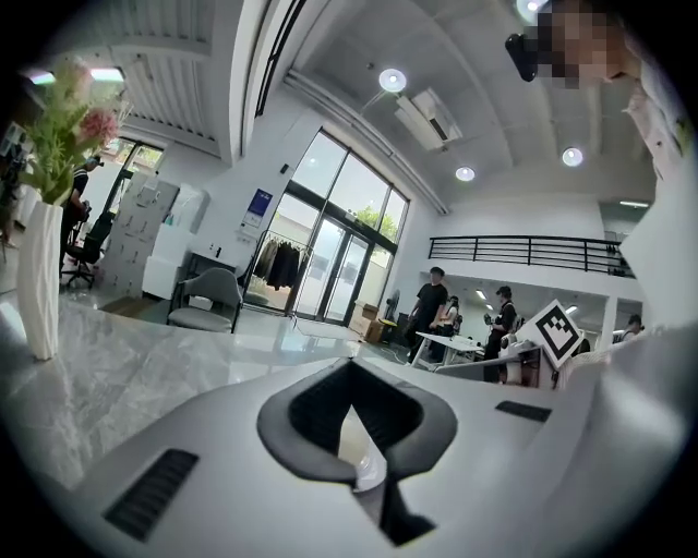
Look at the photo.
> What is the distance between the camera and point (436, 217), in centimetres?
It's about 536.3 cm away.
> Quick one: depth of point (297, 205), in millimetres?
3187 mm, roughly.
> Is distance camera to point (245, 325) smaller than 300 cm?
Yes.
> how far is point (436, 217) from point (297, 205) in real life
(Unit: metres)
Around 4.830 m, point to point.
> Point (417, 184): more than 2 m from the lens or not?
Yes.
